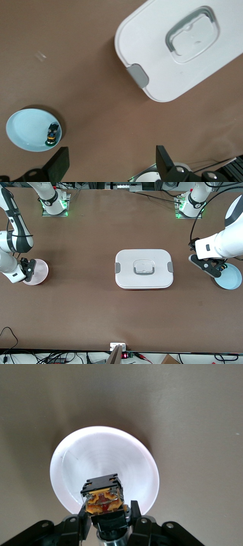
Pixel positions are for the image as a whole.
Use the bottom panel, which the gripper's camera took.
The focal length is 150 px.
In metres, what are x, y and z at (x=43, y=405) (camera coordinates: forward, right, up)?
(0.233, -0.126, 0.081)

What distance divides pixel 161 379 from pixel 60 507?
0.293 meters

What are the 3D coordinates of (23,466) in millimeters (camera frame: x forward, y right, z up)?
(274, -186, -21)

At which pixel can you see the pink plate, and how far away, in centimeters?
[76,466], 25.6 centimeters

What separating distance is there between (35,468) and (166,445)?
0.783 feet

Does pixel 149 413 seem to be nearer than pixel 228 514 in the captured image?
Yes

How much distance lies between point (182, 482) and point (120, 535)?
0.158 meters

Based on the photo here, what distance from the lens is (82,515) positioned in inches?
4.92

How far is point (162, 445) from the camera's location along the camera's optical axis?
9.17 inches

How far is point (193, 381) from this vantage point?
20.0 centimetres

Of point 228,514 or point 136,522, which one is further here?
point 228,514

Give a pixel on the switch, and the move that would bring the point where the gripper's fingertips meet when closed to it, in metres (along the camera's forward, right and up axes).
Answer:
[102,496], offset (-0.035, -0.006, 0.023)

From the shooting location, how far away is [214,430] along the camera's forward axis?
217 mm

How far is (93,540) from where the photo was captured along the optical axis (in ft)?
1.024

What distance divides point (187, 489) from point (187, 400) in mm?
145

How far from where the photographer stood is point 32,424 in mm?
245

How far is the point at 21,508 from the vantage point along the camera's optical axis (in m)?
0.307

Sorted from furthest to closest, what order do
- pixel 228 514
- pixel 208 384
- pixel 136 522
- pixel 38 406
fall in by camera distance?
pixel 228 514
pixel 38 406
pixel 208 384
pixel 136 522

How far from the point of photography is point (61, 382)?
0.719 ft
